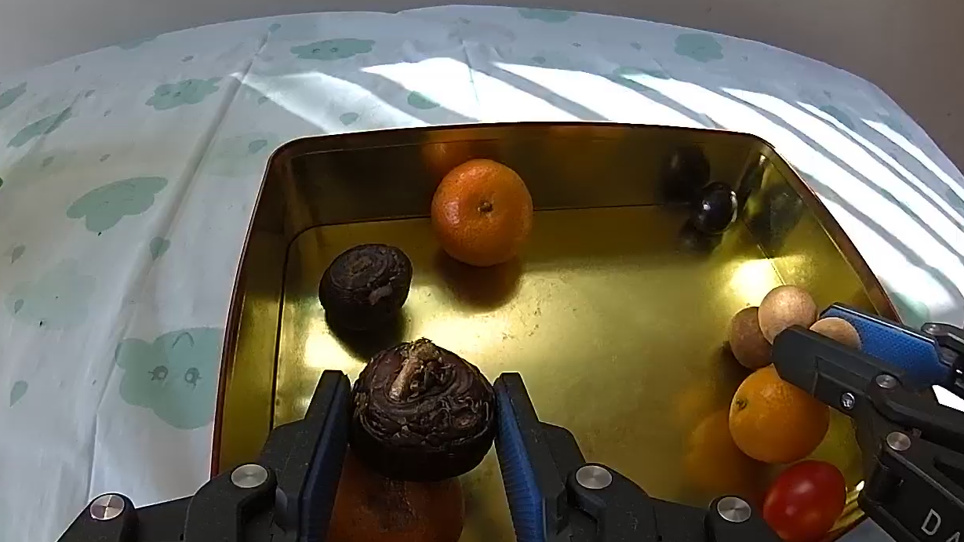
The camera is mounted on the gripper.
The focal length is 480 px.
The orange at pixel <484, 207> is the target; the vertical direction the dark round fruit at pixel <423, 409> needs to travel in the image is up.
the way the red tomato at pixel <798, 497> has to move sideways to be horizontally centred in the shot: left.
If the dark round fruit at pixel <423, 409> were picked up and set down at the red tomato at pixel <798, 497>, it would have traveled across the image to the right.
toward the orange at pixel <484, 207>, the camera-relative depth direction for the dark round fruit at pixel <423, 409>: farther
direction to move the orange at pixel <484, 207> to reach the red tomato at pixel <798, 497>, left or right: right
